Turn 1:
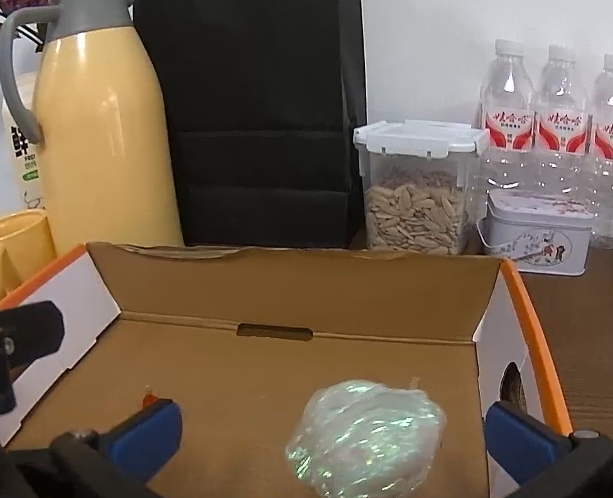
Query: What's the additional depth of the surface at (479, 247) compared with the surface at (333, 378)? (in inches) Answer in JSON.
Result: {"answer_in": 6.2}
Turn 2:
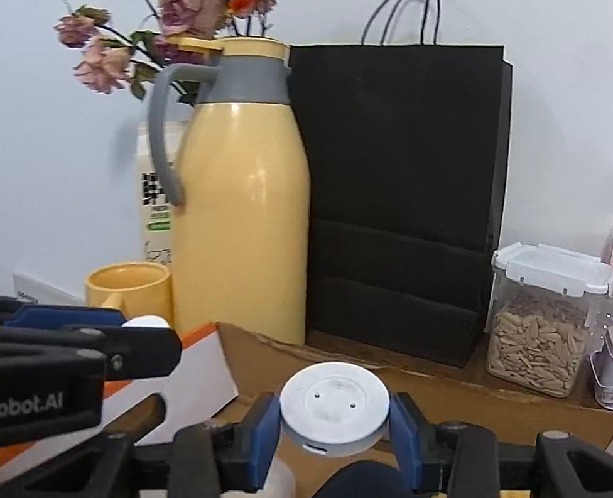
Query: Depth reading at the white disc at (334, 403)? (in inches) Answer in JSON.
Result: {"answer_in": 5.5}
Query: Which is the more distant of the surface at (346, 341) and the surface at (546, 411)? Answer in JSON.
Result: {"answer": "surface at (346, 341)"}
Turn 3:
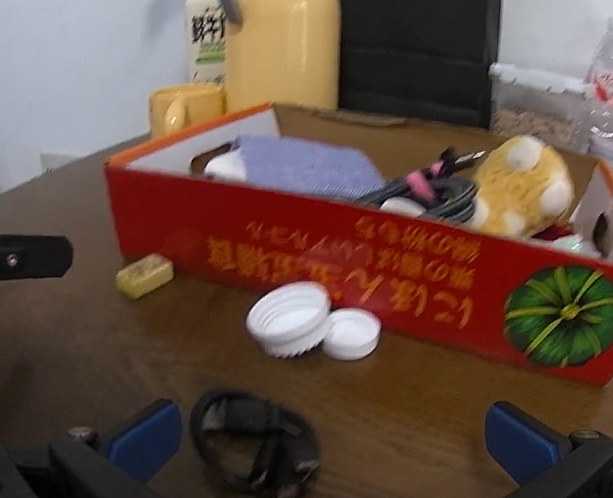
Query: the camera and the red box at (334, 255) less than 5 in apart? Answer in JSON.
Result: {"answer": false}
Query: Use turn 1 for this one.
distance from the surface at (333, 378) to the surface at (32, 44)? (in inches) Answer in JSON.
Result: {"answer_in": 28.8}
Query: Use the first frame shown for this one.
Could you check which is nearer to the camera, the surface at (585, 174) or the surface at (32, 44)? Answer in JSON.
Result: {"answer": "surface at (585, 174)"}
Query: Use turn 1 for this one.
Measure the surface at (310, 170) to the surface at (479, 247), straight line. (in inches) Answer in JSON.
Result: {"answer_in": 7.4}
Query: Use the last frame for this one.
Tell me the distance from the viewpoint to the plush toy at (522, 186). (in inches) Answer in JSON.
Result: {"answer_in": 10.0}
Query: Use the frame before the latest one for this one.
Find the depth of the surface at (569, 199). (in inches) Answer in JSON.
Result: {"answer_in": 18.9}
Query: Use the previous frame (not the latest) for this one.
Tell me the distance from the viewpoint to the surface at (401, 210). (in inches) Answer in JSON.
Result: {"answer_in": 18.6}
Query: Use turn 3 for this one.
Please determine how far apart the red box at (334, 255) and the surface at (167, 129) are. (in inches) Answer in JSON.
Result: {"answer_in": 13.0}
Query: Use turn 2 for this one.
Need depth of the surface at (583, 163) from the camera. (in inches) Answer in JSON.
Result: {"answer_in": 18.2}
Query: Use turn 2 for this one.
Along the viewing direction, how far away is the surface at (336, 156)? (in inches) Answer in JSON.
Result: {"answer_in": 19.9}
